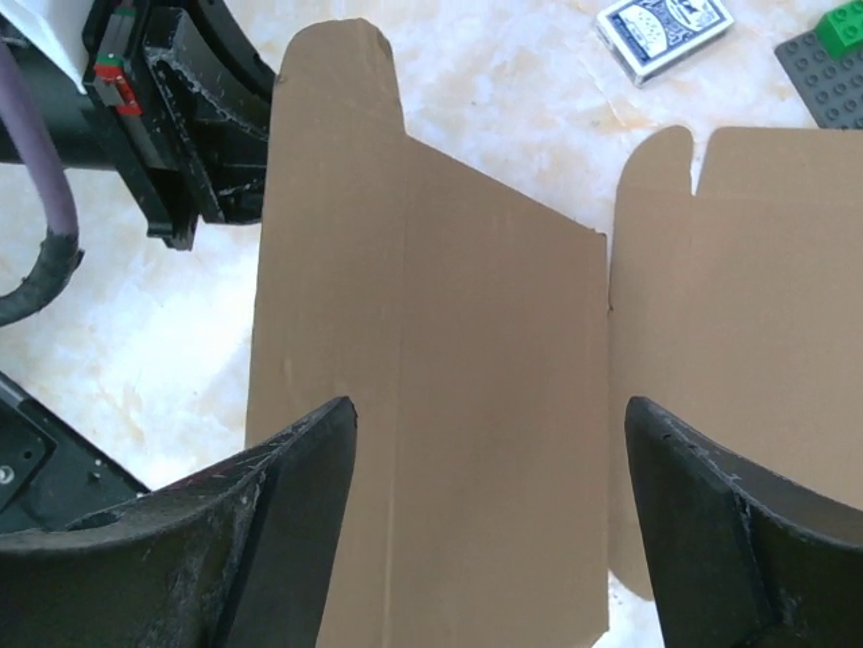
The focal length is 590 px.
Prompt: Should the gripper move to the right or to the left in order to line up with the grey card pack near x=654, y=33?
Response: right

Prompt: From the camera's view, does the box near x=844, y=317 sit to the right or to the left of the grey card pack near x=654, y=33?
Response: right

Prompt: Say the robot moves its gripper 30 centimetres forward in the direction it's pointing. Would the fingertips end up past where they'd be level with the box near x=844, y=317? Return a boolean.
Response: true

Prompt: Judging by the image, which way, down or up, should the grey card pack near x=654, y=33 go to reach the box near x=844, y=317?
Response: down

